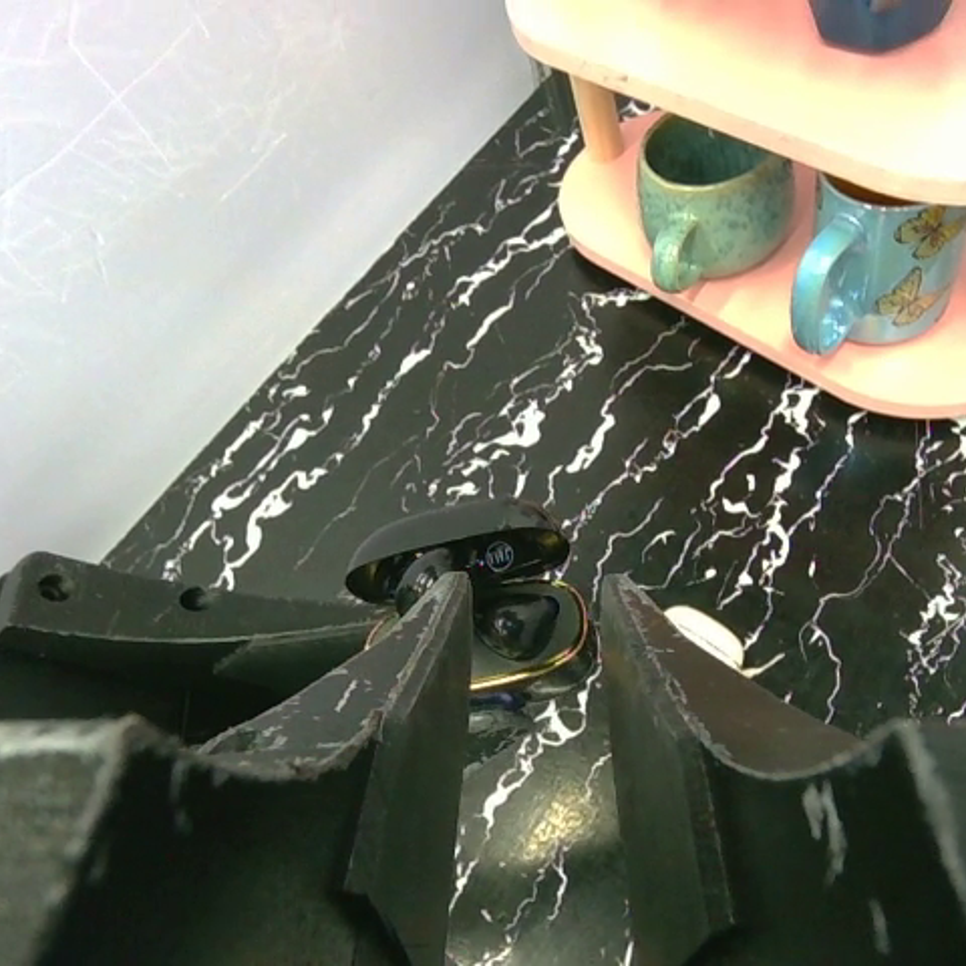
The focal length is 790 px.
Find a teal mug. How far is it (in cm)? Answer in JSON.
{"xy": [717, 196], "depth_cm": 48.4}
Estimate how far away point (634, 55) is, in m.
0.436
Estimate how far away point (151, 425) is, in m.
0.649
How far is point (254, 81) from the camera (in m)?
0.594
